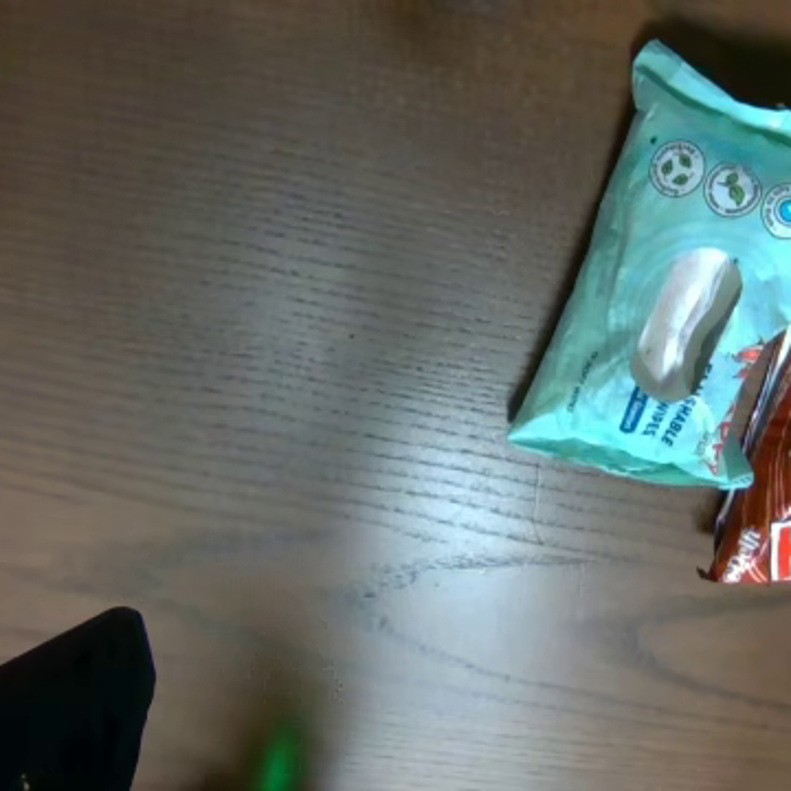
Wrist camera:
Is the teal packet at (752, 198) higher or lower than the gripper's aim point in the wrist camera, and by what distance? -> up by 3.8 cm
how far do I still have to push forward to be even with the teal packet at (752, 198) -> 11.2 cm
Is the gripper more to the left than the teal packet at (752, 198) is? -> yes
